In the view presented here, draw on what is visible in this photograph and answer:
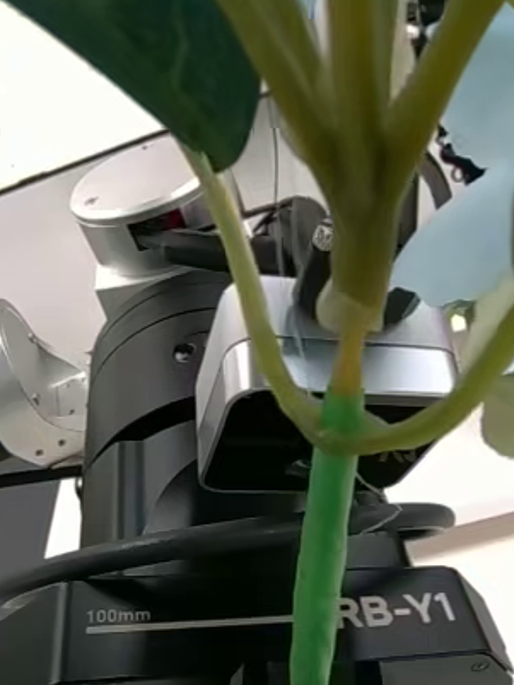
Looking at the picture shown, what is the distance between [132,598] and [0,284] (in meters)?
2.29

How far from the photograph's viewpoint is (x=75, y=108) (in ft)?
5.33

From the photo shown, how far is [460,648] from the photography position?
5.64 inches

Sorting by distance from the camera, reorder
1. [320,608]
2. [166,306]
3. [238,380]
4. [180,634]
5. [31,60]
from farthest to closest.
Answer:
1. [31,60]
2. [166,306]
3. [180,634]
4. [238,380]
5. [320,608]

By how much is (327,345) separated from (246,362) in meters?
0.01

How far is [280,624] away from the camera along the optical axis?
0.14m

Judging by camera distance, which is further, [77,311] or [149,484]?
[77,311]

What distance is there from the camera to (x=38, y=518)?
1848mm

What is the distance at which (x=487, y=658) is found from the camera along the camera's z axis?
0.476 feet

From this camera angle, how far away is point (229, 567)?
150 millimetres

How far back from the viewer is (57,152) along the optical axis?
163.6 centimetres

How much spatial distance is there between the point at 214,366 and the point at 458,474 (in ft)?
1.62

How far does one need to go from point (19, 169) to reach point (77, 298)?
764mm

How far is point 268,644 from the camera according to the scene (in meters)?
0.14

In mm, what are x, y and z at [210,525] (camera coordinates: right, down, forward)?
(-10, 38, 142)

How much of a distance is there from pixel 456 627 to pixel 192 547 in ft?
0.20

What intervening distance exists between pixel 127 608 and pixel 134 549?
0.039 feet

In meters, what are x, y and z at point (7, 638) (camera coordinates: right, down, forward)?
(-0.051, 0.061, 0.141)

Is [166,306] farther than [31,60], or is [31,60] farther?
[31,60]

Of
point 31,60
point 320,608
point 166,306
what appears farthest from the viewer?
point 31,60

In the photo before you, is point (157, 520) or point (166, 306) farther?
point (166, 306)

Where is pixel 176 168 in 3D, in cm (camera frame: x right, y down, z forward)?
(-3.0, -6.6, 25.8)

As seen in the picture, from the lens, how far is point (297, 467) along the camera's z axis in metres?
0.13
